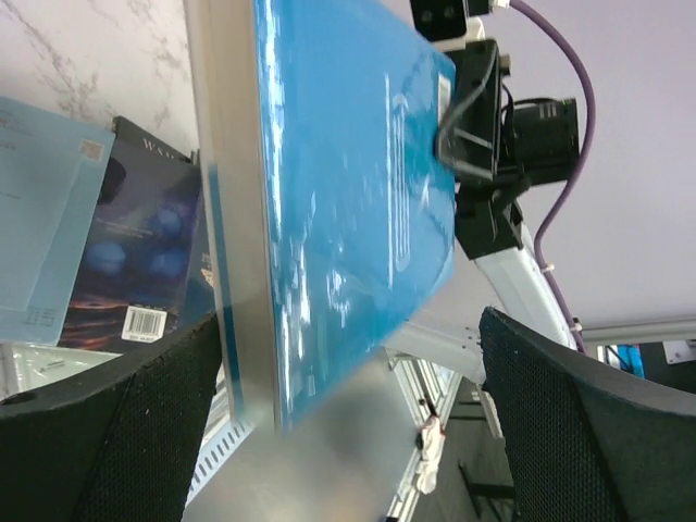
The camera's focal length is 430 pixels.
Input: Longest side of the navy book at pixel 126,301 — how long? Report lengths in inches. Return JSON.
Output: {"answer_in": 8.2}
